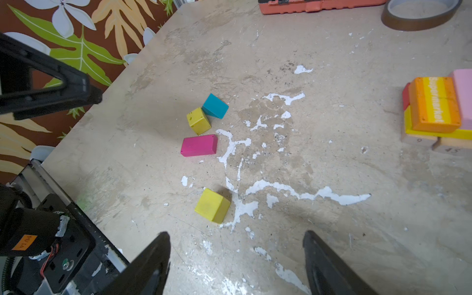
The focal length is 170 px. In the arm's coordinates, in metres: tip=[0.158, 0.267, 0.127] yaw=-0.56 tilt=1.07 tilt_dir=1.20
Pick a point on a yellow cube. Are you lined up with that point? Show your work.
Yellow cube: pixel (212, 207)
Going straight down, the gripper lands at: (268, 250)
Offset right in the image ≈ -0.059 m
Offset up in the image ≈ 0.043 m
Image right, in the arm's axes = (cos(yaw), sin(yaw)) = (cos(-0.56), sin(-0.56)) = (0.847, -0.531)
Image up, in the arm's axes = (-sin(yaw), cos(yaw)) = (0.531, 0.847)
Move = offset right × image right + offset up × image up = -0.059 × (0.847, -0.531) + 0.043 × (0.531, 0.847) = (-0.027, 0.068) m
New position = tip + move = (0.158, 0.267) + (-0.027, 0.068) = (0.131, 0.335) m
Distance to move = √((-0.027)² + 0.068²) = 0.073 m
Lined up (within 0.02 m)? 0.073 ≥ 0.02, so no
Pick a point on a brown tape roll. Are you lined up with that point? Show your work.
Brown tape roll: pixel (399, 22)
Going straight down, the gripper lands at: (268, 250)
Offset right in the image ≈ 0.248 m
Offset up in the image ≈ 0.294 m
Image right, in the arm's axes = (cos(yaw), sin(yaw)) = (cos(-0.56), sin(-0.56)) = (0.847, -0.531)
Image up, in the arm's axes = (-sin(yaw), cos(yaw)) = (0.531, 0.847)
Move = offset right × image right + offset up × image up = 0.248 × (0.847, -0.531) + 0.294 × (0.531, 0.847) = (0.366, 0.117) m
New position = tip + move = (0.158, 0.267) + (0.366, 0.117) = (0.524, 0.384) m
Distance to move = √(0.366² + 0.117²) = 0.384 m
Lined up (within 0.02 m)? 0.384 ≥ 0.02, so no
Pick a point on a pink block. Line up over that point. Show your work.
Pink block: pixel (199, 145)
Going straight down, the gripper lands at: (268, 250)
Offset right in the image ≈ -0.095 m
Offset up in the image ≈ 0.141 m
Image right, in the arm's axes = (cos(yaw), sin(yaw)) = (cos(-0.56), sin(-0.56)) = (0.847, -0.531)
Image up, in the arm's axes = (-sin(yaw), cos(yaw)) = (0.531, 0.847)
Move = offset right × image right + offset up × image up = -0.095 × (0.847, -0.531) + 0.141 × (0.531, 0.847) = (-0.006, 0.170) m
New position = tip + move = (0.158, 0.267) + (-0.006, 0.170) = (0.152, 0.437) m
Distance to move = √((-0.006)² + 0.170²) = 0.170 m
Lined up to begin with (within 0.02 m)? 0.170 ≥ 0.02, so no
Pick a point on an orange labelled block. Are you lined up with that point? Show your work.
Orange labelled block: pixel (431, 107)
Going straight down, the gripper lands at: (268, 250)
Offset right in the image ≈ 0.182 m
Offset up in the image ≈ 0.111 m
Image right, in the arm's axes = (cos(yaw), sin(yaw)) = (cos(-0.56), sin(-0.56)) = (0.847, -0.531)
Image up, in the arm's axes = (-sin(yaw), cos(yaw)) = (0.531, 0.847)
Move = offset right × image right + offset up × image up = 0.182 × (0.847, -0.531) + 0.111 × (0.531, 0.847) = (0.213, -0.003) m
New position = tip + move = (0.158, 0.267) + (0.213, -0.003) = (0.371, 0.264) m
Distance to move = √(0.213² + (-0.003)²) = 0.213 m
Lined up (within 0.02 m)? 0.213 ≥ 0.02, so no
